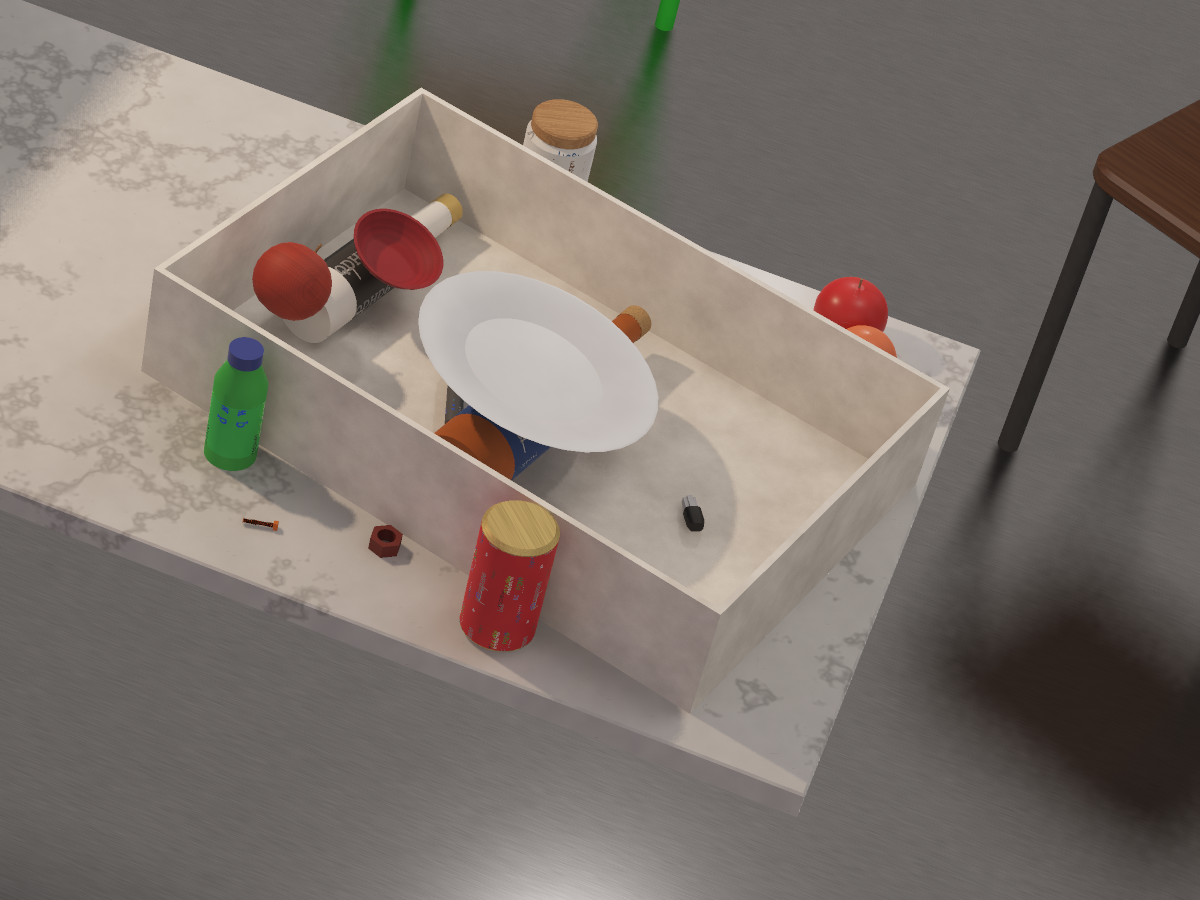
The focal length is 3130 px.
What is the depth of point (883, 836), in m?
3.516
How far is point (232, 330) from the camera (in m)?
2.725
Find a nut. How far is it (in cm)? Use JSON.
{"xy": [388, 536], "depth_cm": 271.7}
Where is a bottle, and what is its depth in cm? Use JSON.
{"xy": [237, 407], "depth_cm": 269.8}
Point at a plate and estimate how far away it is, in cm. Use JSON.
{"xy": [538, 361], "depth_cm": 279.4}
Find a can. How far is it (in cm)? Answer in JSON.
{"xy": [509, 575], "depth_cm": 258.3}
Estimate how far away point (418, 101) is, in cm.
301.4
